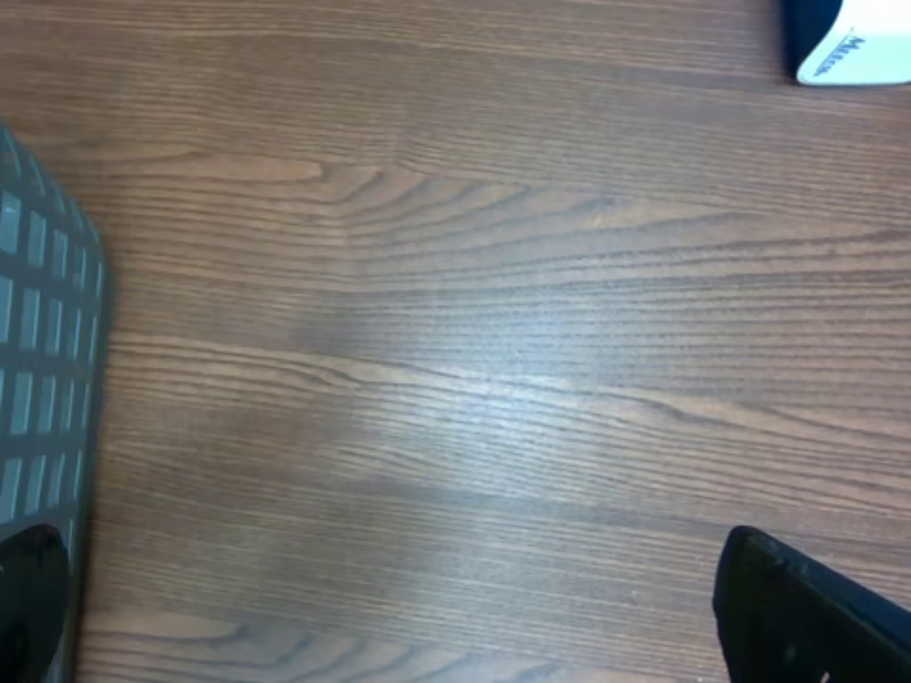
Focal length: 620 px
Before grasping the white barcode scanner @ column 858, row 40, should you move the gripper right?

Yes.

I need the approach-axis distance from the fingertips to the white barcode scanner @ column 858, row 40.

12.8 in.

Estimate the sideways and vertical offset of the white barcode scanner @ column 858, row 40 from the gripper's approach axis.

10.9 in right, then 2.9 in up.

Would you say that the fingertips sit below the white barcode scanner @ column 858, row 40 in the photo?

Yes.

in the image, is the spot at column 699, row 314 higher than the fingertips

Yes.

